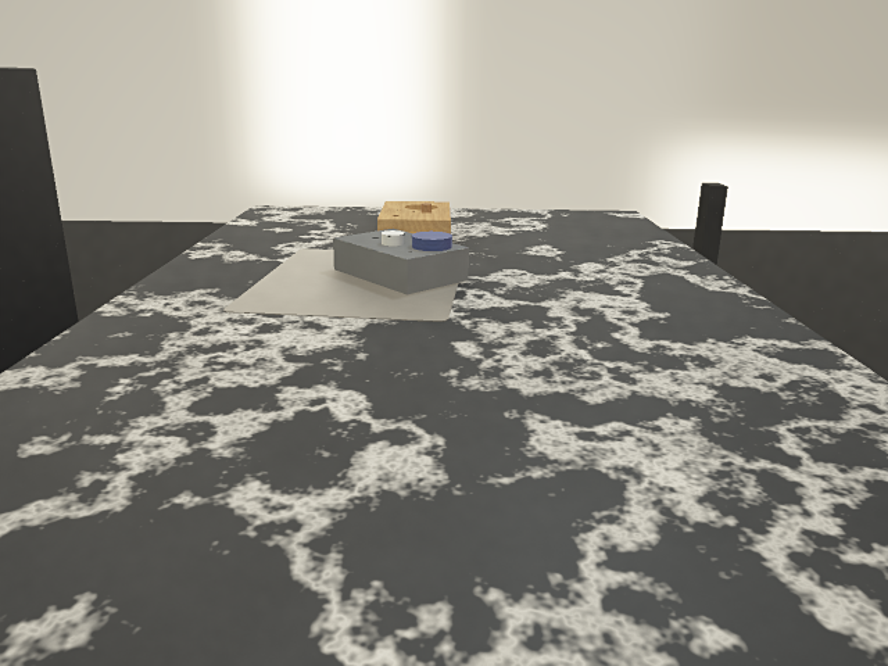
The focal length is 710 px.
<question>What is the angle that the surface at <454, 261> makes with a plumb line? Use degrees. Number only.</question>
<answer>0</answer>
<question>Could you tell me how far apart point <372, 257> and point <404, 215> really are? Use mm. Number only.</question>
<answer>258</answer>
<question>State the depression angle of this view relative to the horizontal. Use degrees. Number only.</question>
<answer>20</answer>
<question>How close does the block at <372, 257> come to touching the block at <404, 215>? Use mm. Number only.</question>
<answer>117</answer>
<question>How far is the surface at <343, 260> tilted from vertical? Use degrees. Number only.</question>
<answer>0</answer>
